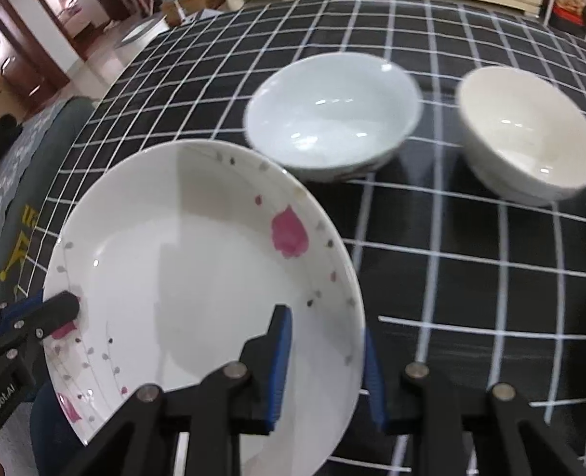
- the spot at pixel column 290, row 269 depth (from camera): 13.5cm
- the spot at pixel column 246, row 75 depth (from camera): 29.4cm
- the spot at pixel column 129, row 411 depth (from camera): 5.9cm
- the spot at pixel column 357, row 197 depth (from camera): 20.2cm
